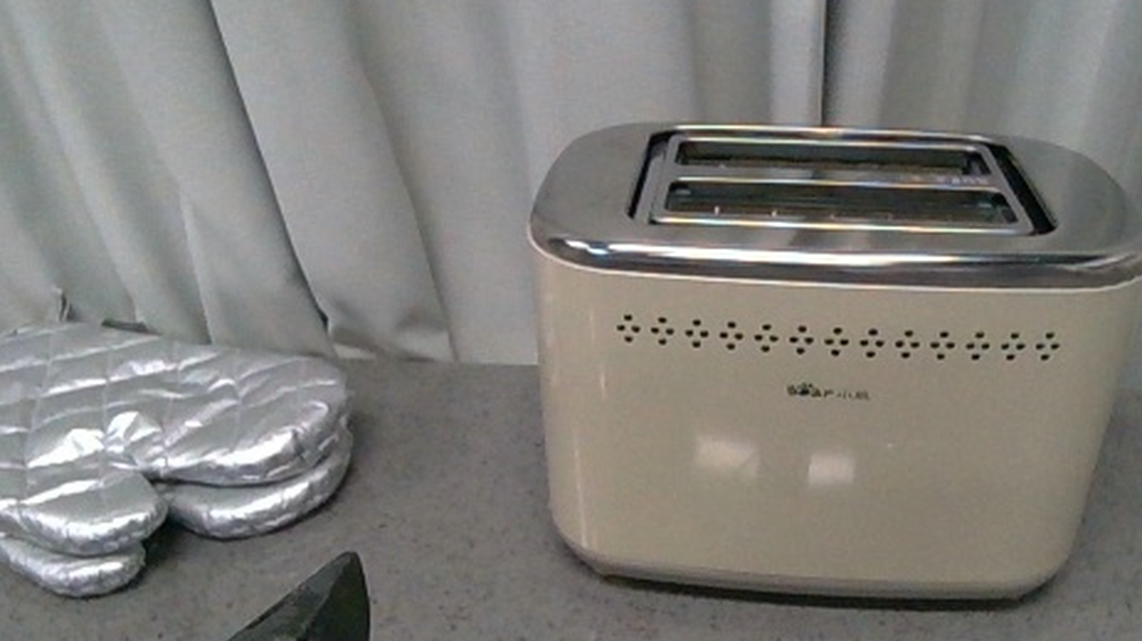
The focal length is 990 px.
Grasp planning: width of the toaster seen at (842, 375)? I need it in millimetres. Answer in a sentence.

I'd put it at 234 millimeters.

